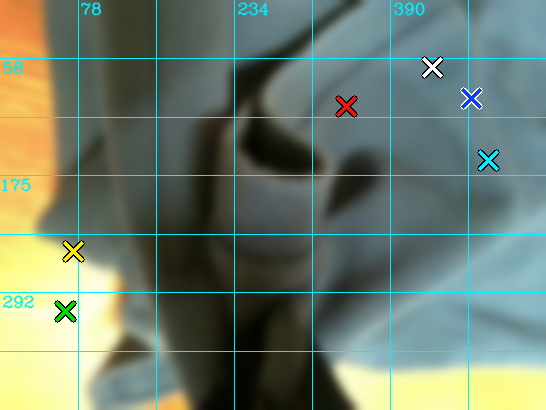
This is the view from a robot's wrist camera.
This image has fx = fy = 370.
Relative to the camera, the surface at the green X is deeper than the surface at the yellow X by 3.7 cm.
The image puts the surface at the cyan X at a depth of 21.9 cm.
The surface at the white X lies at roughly 19.8 cm from the camera.
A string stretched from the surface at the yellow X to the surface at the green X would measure 6.3 cm.
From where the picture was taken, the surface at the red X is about 20.1 cm away.
